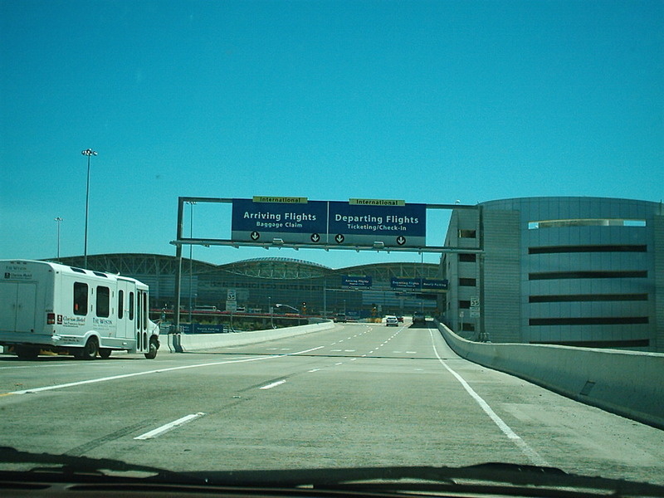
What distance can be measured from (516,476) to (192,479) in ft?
8.96

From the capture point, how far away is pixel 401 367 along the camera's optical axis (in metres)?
24.8

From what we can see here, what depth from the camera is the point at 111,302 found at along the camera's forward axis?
77.5 feet

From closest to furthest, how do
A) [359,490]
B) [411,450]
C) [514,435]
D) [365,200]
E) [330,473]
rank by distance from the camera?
1. [359,490]
2. [330,473]
3. [411,450]
4. [514,435]
5. [365,200]

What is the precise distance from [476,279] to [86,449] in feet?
235

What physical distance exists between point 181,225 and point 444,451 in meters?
32.6

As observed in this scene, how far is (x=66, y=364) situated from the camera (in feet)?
63.7

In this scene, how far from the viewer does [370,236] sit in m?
37.8

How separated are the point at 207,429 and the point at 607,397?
744 cm

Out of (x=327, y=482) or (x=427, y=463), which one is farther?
(x=427, y=463)

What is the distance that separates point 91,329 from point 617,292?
5931cm

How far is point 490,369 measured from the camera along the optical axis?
25531 millimetres

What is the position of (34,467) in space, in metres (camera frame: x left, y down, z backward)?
(2.49, 1.83, -5.83)

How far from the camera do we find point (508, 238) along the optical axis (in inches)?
2808

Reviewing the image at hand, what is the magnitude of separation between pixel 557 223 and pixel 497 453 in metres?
69.0

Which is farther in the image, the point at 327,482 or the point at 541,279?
the point at 541,279

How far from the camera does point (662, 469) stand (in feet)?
22.4

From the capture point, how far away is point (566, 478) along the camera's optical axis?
5969 mm

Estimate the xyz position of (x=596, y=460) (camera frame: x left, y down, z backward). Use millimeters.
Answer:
(-2724, 2177, -7172)

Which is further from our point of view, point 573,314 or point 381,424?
point 573,314

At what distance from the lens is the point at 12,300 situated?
68.1ft

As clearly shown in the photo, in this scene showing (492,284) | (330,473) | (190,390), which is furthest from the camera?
(492,284)

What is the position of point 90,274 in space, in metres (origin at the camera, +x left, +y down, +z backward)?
(7.84, 0.82, -22.55)
